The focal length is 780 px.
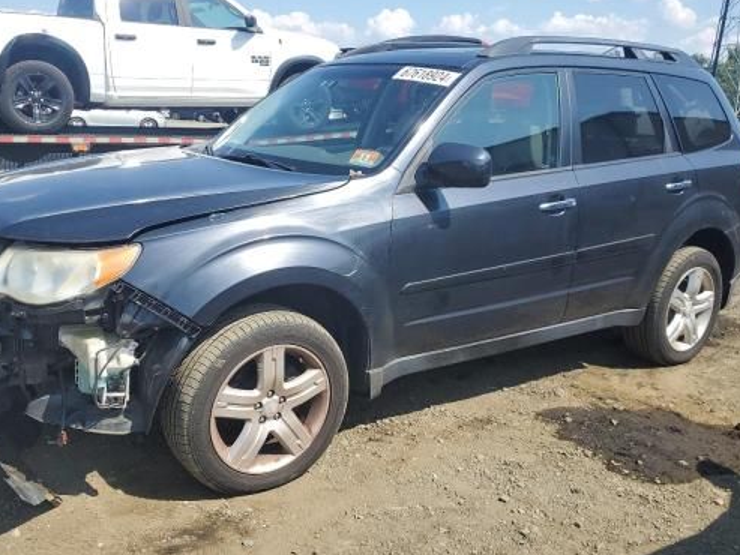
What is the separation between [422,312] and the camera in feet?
12.0

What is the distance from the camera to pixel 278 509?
10.5 ft

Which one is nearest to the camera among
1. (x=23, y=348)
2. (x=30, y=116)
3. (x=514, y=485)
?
(x=23, y=348)

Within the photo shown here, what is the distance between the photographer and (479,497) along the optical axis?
3.34m

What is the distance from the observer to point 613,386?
15.3 feet

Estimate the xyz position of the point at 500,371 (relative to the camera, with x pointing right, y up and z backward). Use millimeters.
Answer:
(802, -576, -4824)

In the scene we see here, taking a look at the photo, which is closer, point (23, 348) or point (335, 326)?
point (23, 348)

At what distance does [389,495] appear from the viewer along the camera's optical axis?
3319 mm

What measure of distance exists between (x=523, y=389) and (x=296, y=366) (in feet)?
5.72

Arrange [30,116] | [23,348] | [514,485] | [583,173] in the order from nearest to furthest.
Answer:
[23,348], [514,485], [583,173], [30,116]

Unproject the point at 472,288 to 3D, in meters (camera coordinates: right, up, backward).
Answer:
(0.49, -0.05, -3.77)

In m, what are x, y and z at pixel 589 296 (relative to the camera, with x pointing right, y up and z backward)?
(1.21, -0.10, -4.33)

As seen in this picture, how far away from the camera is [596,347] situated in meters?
5.36

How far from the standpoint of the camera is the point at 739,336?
5647 mm

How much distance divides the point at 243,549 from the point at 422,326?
1312 millimetres

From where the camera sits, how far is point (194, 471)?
3.11 meters

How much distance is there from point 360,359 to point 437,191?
0.85 meters

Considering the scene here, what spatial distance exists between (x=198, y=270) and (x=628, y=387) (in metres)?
2.85

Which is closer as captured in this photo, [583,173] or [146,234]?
[146,234]

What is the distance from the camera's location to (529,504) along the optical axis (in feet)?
10.8

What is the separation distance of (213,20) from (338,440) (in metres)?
8.19

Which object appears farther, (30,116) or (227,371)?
(30,116)

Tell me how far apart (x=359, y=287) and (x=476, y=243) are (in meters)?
0.68
